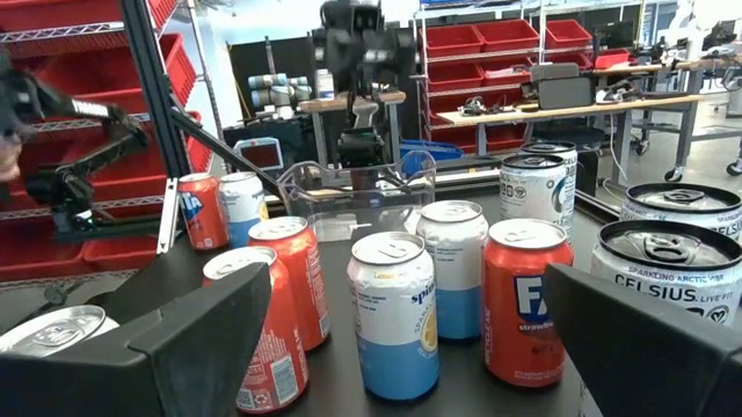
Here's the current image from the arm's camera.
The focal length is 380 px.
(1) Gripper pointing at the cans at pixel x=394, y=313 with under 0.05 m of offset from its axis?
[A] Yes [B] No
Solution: [B]
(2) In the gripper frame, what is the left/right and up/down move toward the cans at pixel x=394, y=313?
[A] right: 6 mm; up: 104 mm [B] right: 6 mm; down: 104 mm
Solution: [B]
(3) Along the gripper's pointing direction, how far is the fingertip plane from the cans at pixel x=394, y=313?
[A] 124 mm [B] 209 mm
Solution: [A]
